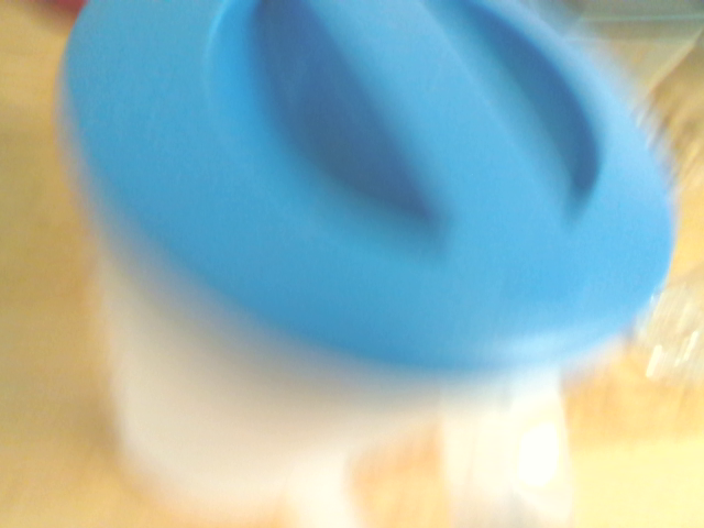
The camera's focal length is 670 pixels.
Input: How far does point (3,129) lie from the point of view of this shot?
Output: 32.4 cm
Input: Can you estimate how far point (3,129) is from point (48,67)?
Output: 4.4 cm
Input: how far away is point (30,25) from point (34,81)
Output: 3.8 cm
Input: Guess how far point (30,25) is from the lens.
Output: 35.5 cm
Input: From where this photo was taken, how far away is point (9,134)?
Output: 32.4 cm
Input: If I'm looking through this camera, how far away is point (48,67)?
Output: 34.6 cm
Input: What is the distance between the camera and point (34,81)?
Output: 34.1 cm
